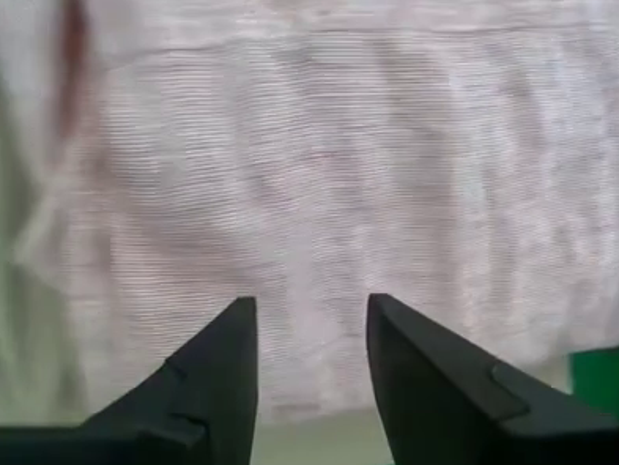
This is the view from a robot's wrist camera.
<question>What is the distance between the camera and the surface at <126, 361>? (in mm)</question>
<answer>About 150 millimetres</answer>
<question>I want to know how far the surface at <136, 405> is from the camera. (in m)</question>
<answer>About 0.061 metres</answer>
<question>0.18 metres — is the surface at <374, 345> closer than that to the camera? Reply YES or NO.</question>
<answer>YES</answer>
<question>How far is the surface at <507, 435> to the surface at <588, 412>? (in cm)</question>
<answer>About 1.4 centimetres</answer>
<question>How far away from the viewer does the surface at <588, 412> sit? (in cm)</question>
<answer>About 6.6 centimetres</answer>
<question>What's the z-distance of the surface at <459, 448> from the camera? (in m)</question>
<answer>About 0.069 metres</answer>
